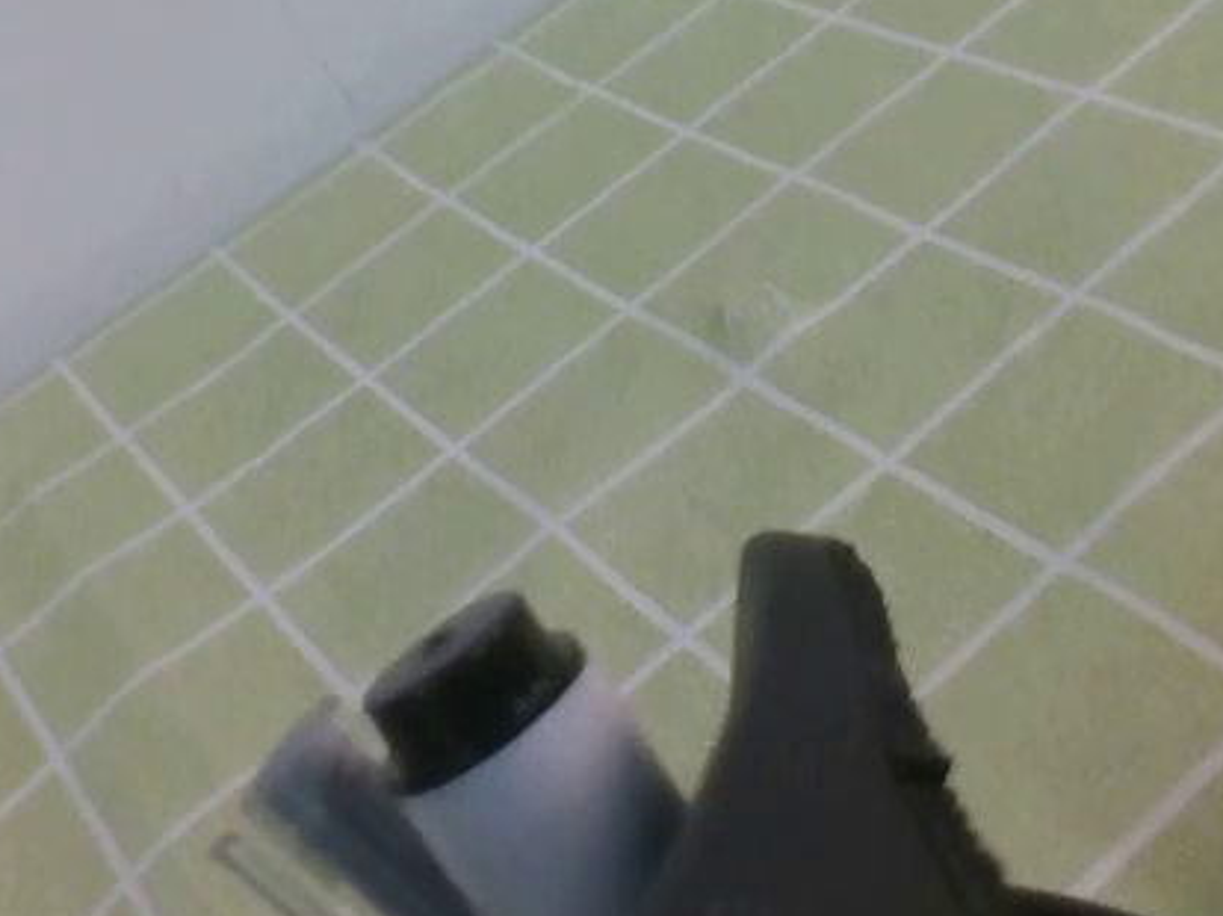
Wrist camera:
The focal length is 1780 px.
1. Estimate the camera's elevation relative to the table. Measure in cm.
Approx. 22 cm
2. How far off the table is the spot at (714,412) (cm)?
Approx. 0 cm
